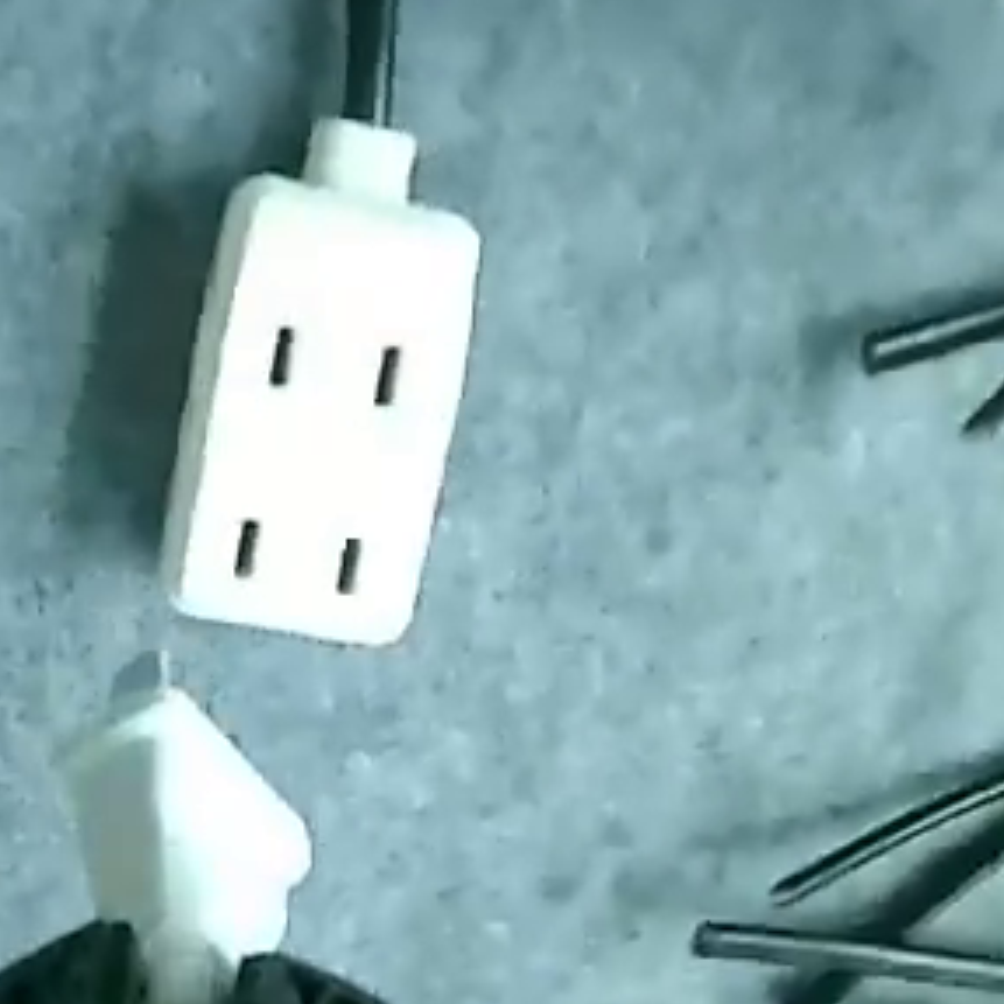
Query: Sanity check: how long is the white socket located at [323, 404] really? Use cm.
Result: Estimated 5.6 cm.
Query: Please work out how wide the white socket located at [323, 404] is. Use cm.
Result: Just about 3.0 cm.
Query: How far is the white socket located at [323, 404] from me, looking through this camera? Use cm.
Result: 17.3 cm from the camera.
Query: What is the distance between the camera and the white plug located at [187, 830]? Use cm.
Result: Close to 13.9 cm.
